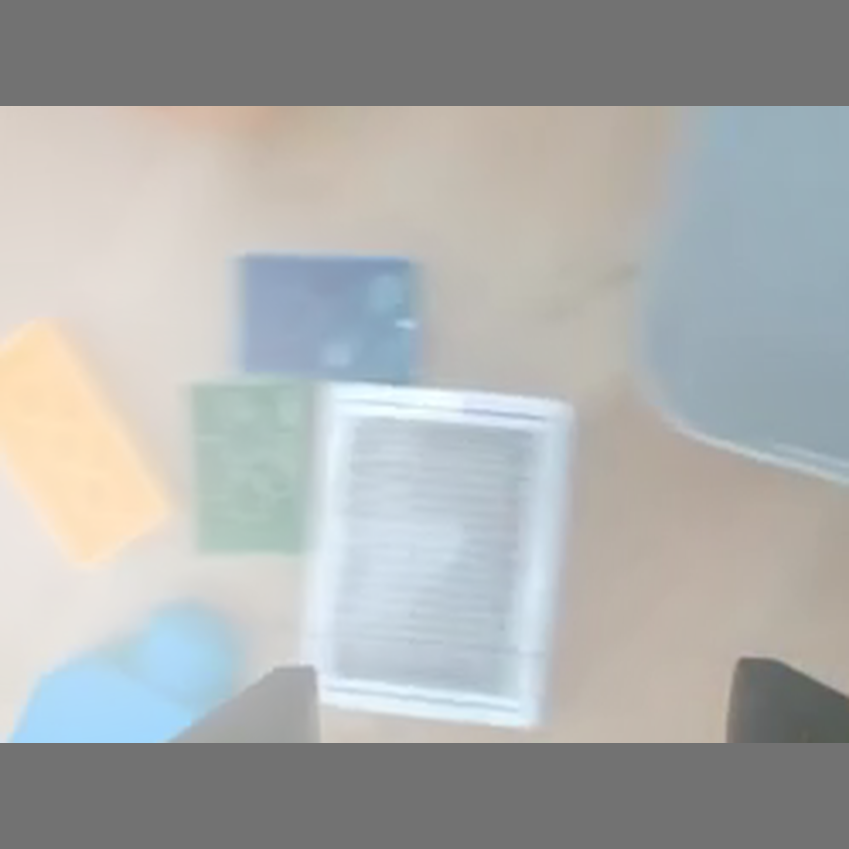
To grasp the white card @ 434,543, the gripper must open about 6.8 cm.
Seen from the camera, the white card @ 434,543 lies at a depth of 30.0 cm.
